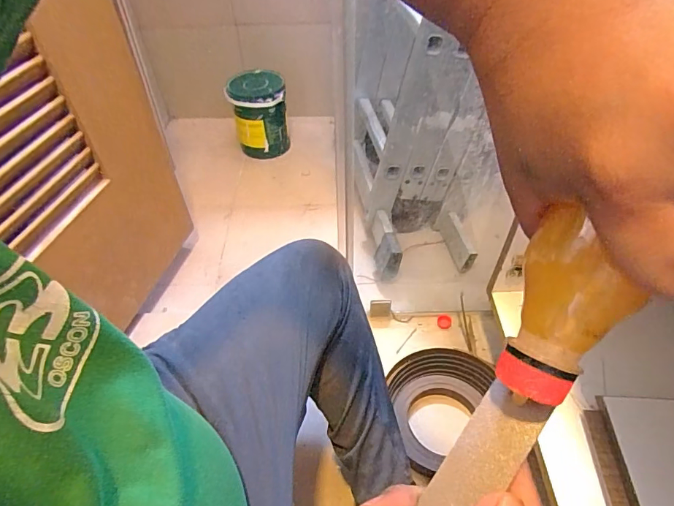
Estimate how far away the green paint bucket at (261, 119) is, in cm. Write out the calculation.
Endpoints: (257, 69), (257, 159)
Real size ~ 27.8 cm
Size in the image = 159 - 69 = 90 px
Focal length ~ 430 px
Distance from the camera = focal length * real size / size in the image = 430 * 27.8 / 90 = 132.8 cm
